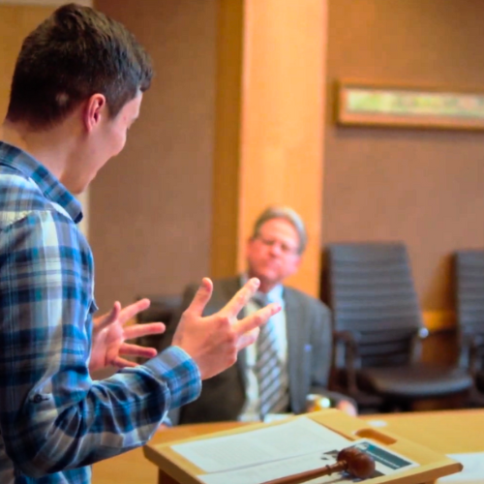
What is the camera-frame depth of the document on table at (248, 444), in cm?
155.0
